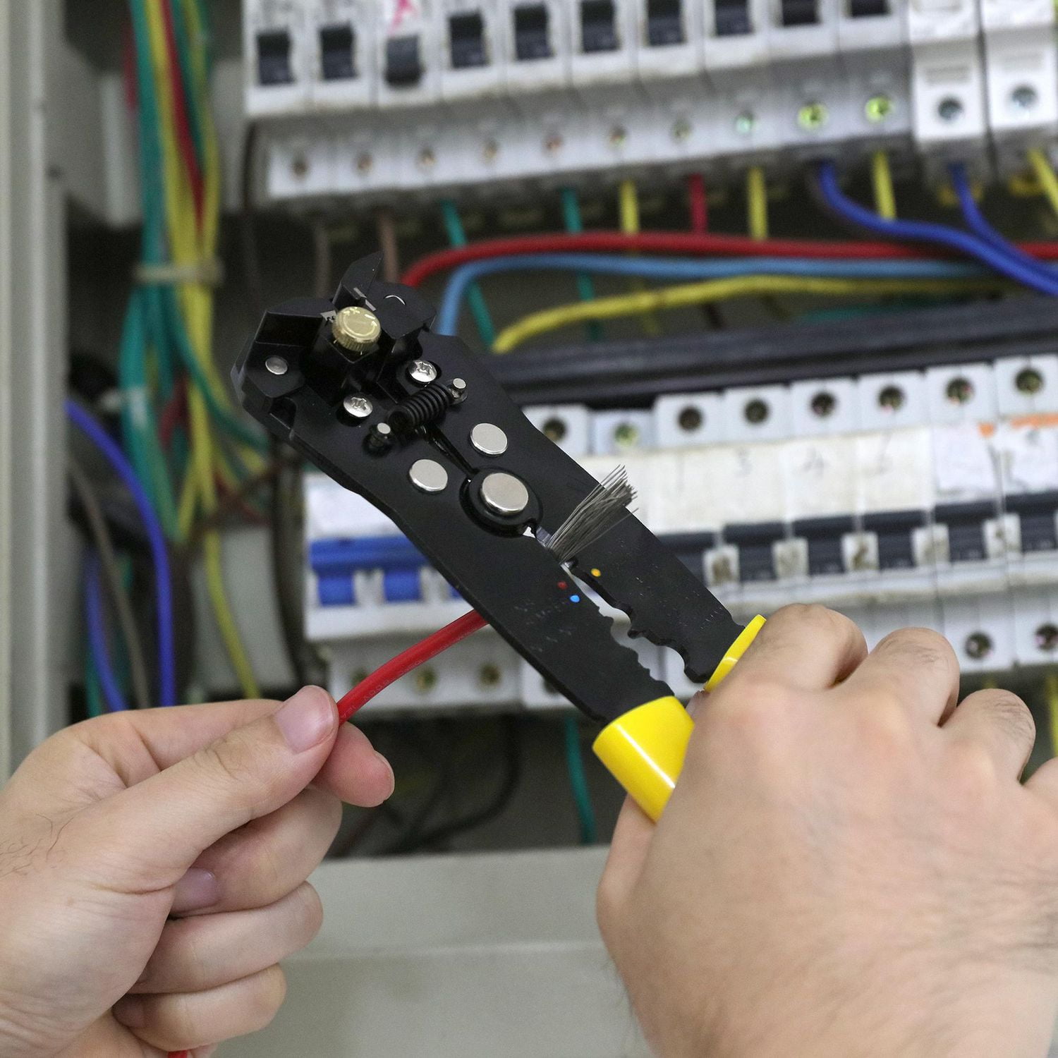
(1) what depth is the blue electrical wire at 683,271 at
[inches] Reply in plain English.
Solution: 18.0 inches or so.
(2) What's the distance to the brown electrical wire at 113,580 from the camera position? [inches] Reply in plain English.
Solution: The camera is 18.5 inches from the brown electrical wire at 113,580.
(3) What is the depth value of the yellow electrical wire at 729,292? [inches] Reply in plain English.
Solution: Depth: 18.0 inches.
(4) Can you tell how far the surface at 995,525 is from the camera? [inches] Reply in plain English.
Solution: Depth: 16.3 inches.
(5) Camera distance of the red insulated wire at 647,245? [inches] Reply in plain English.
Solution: Approximately 18.1 inches.
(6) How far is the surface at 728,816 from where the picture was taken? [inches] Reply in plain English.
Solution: Its depth is about 12.0 inches.
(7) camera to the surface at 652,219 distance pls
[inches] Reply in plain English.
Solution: Somewhere near 20.4 inches.
